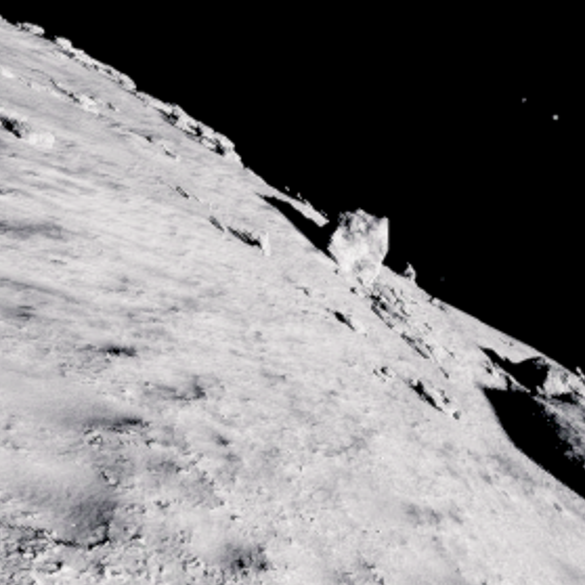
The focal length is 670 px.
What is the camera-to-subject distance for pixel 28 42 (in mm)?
37621

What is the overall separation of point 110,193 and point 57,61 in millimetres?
21980

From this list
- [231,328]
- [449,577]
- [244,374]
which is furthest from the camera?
[231,328]

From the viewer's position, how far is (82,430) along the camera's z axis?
5.92 meters

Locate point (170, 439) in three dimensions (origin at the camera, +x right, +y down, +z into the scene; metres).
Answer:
(-1.10, 1.40, 6.73)

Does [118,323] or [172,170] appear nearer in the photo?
[118,323]

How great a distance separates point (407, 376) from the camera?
21.2 m

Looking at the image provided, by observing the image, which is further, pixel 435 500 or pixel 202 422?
pixel 435 500

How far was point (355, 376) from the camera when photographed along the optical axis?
16630 mm

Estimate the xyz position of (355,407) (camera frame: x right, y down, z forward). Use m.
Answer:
(1.32, 2.29, 13.37)

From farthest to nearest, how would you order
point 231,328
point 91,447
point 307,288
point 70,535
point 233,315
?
point 307,288, point 233,315, point 231,328, point 91,447, point 70,535

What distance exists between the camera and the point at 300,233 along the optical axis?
31.4 metres

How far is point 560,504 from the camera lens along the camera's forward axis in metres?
17.5

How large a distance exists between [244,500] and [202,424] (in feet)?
5.03

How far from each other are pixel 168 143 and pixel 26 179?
17.9m

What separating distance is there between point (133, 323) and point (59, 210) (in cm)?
548

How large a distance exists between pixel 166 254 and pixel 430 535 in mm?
10273

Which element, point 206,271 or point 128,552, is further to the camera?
point 206,271

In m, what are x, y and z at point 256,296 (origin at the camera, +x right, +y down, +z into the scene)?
(-0.81, 0.11, 18.11)

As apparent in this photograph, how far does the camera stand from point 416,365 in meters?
23.7

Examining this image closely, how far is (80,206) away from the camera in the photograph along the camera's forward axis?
16.1m

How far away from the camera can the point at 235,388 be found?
32.1ft

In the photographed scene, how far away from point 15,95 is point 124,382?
19.8 metres
